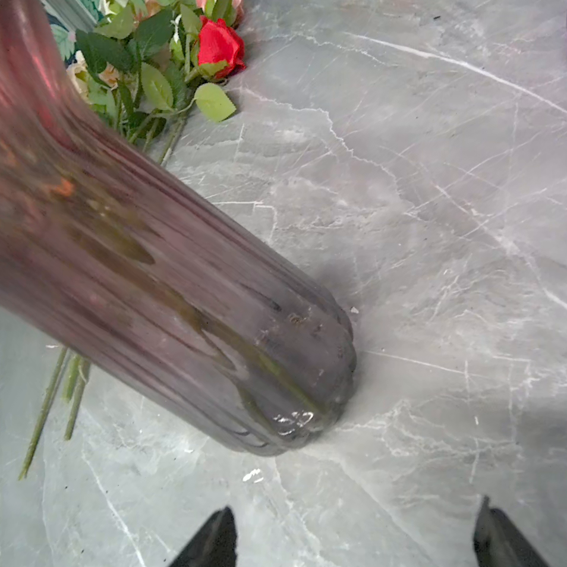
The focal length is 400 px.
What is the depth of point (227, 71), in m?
0.445
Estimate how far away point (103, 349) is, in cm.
14.0
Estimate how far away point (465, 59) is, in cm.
32.5
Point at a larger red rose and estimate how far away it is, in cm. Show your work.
Location: (221, 44)
Edge pixels: (198, 48), (243, 48)
Size in the image = 243 - 198 = 45 px
Actual size ≈ 4.7 cm
Depth = focal length × actual size / size in the image = 400 × 4.7 / 45 = 41.8 cm
